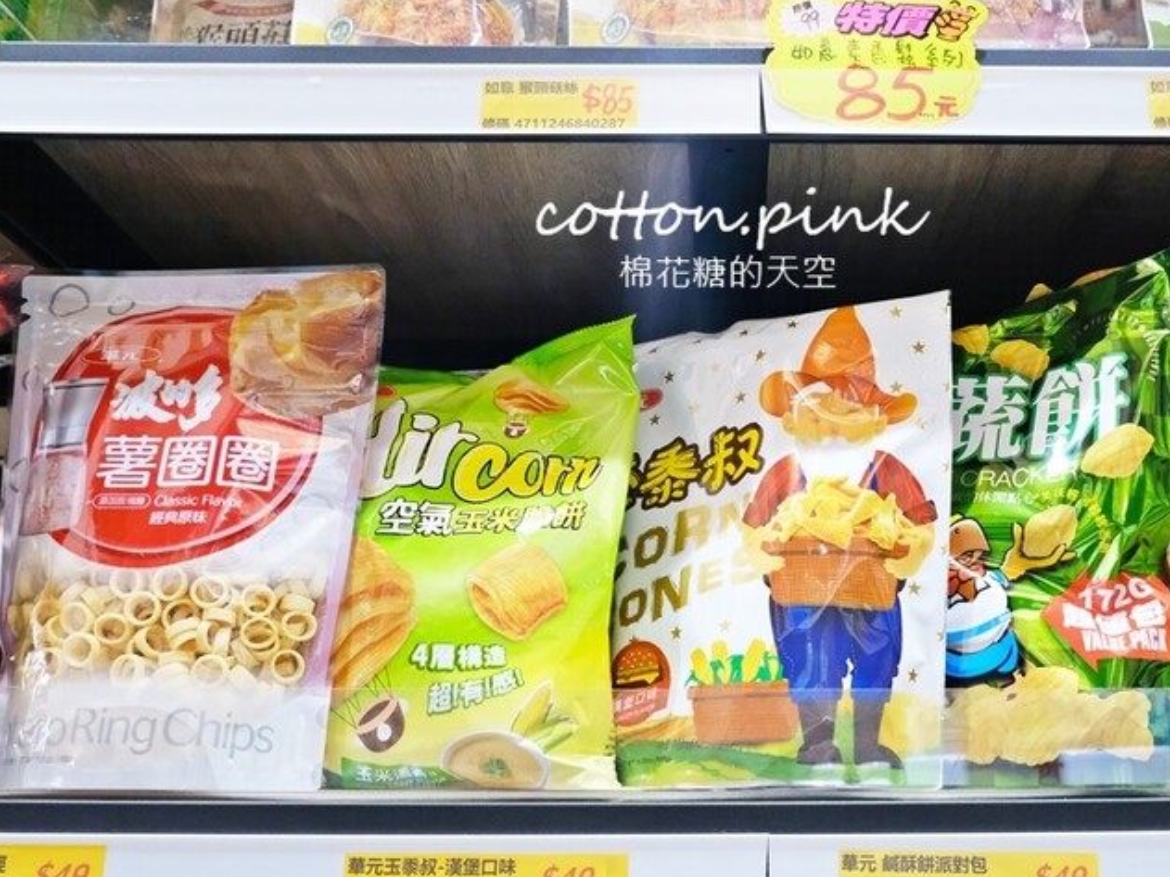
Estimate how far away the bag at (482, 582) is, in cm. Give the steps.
Endpoints: (548, 341), (521, 790)
Physical size: about 25.4 cm
Size in the image = sqrt((548 - 521)^2 + (790 - 341)^2) = 450 px
Focal length: about 1180 px
Depth = focal length * physical size / size in the image = 1180 * 25.4 / 450 = 66.6 cm
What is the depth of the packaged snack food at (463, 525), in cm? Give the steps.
Endpoints: (568, 333), (539, 790)
Physical size: about 26.0 cm
Size in the image = sqrt((568 - 539)^2 + (790 - 333)^2) = 458 px
Depth = focal length * physical size / size in the image = 1180 * 26.0 / 458 = 67.0 cm
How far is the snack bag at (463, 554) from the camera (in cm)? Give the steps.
Endpoints: (568, 333), (539, 790)
Physical size: about 26.0 cm
Size in the image = sqrt((568 - 539)^2 + (790 - 333)^2) = 458 px
Depth = focal length * physical size / size in the image = 1180 * 26.0 / 458 = 67.0 cm
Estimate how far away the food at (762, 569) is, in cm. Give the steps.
Endpoints: (792, 315), (792, 785)
Physical size: about 27.0 cm
Size in the image = 785 - 315 = 470 px
Depth = focal length * physical size / size in the image = 1180 * 27.0 / 470 = 67.8 cm
